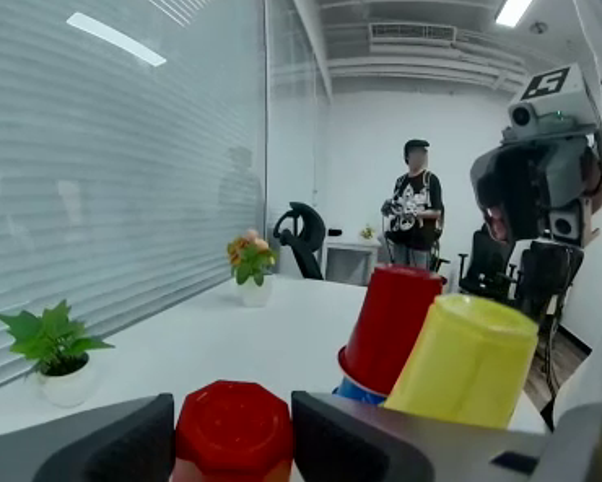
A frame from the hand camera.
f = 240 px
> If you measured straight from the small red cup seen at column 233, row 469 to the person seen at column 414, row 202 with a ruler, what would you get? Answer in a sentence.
The distance of the small red cup seen at column 233, row 469 from the person seen at column 414, row 202 is about 2237 millimeters.
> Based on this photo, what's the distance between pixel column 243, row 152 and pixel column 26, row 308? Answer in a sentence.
The distance separating pixel column 243, row 152 and pixel column 26, row 308 is roughly 685 millimeters.
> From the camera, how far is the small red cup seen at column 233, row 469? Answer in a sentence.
Relative to the camera, the small red cup seen at column 233, row 469 sits at a depth of 62 millimeters.
